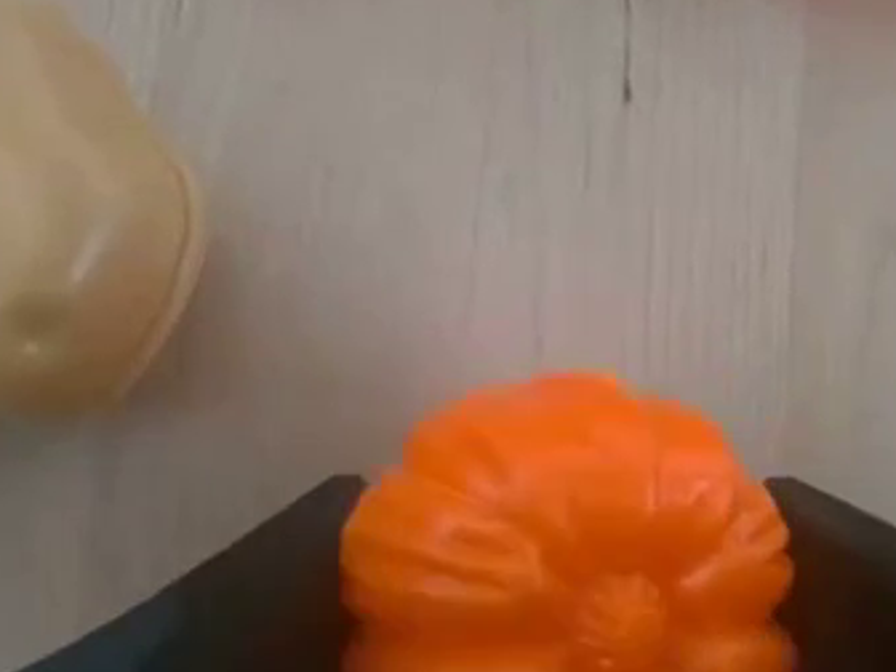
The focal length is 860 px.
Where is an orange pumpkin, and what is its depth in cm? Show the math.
Pixel: (569, 566)
Edges: (358, 620), (772, 620)
Apparent span = 772 - 358 = 414 px
Physical span ≈ 4.3 cm
Distance from the camera = focal length × physical span / apparent span = 860 × 4.3 / 414 = 8.9 cm
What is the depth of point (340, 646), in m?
0.091
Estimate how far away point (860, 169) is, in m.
0.132
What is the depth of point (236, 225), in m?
0.119
